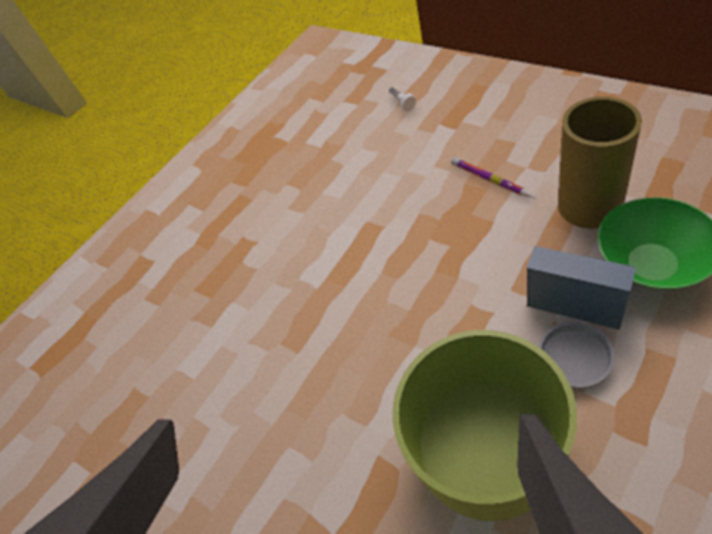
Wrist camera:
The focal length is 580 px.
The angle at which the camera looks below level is 51 degrees.
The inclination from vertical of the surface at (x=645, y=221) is 45 degrees.
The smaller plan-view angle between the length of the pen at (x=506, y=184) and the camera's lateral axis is 44 degrees.
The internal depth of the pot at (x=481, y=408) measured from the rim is 61 mm.
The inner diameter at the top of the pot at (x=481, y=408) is 106 mm.
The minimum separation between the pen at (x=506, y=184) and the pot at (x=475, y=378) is 190 mm.
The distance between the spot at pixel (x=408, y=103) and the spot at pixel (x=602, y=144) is 273 mm.
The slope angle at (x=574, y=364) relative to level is 0 degrees.
